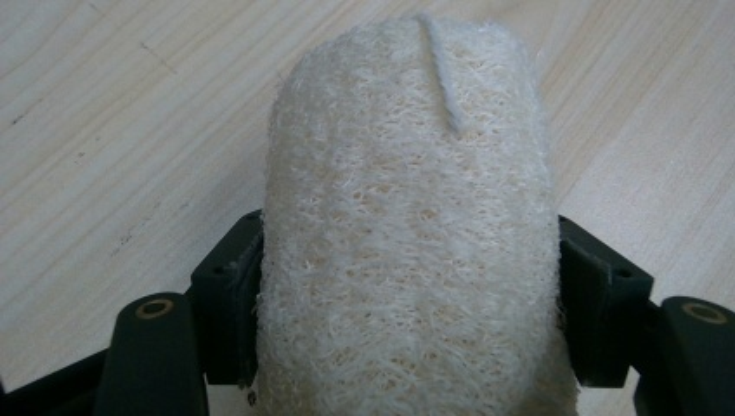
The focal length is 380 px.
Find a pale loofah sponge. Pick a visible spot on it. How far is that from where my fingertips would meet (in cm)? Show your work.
Where the fingertips would meet: at (401, 229), depth ≈ 11.2 cm
Pale loofah sponge: at (408, 234), depth ≈ 6.3 cm
Forward = object depth − fingertip depth = 6.3 − 11.2 = -4.9 cm
Right of the fingertips ≈ -0.4 cm
Down from the fingertips ≈ -0.2 cm
Straight-line distance = √(forward² + right² + down²) = √((-4.9)² + (-0.4)² + (-0.2)²) = 4.9 cm
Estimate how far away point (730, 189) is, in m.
0.12
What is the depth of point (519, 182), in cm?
6.8
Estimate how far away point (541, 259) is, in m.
0.07
